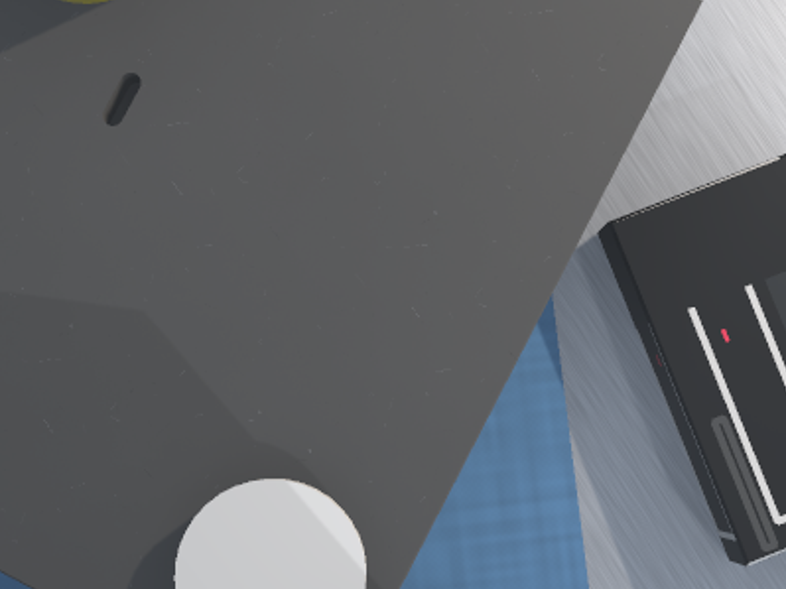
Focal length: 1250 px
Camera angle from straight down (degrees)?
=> Roughly 7°.
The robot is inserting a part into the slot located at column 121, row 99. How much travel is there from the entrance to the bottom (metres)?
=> Roughly 0.008 meters.
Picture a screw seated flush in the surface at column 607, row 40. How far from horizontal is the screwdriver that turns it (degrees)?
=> Roughly 90°.
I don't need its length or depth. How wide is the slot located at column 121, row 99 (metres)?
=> Roughly 0.005 meters.
